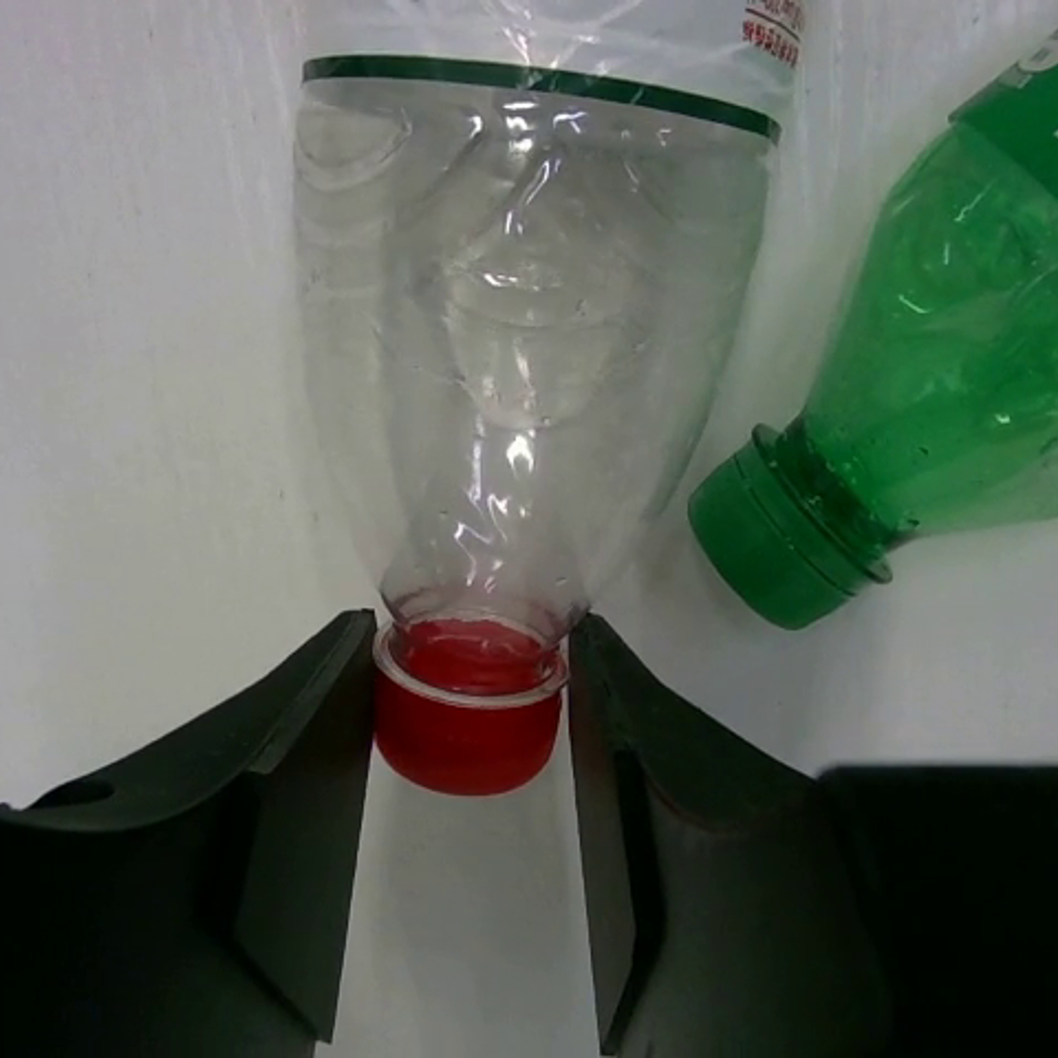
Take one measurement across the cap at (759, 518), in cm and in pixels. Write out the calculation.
Actual span ≈ 2.9 cm
Endpoints: (719, 470), (835, 609)
Span in pixels = √((835 - 719)² + (609 - 470)²) = 181 px
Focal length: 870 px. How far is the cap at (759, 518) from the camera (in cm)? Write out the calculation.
Depth = focal length × actual span / span in pixels = 870 × 2.9 / 181 = 13.9 cm
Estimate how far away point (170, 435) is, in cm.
16.7
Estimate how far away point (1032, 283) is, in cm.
10.3
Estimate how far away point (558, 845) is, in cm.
18.0
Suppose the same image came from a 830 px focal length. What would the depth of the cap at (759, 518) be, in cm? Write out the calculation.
Depth = focal length × actual span / span in pixels = 830 × 2.9 / 181 = 13.3 cm
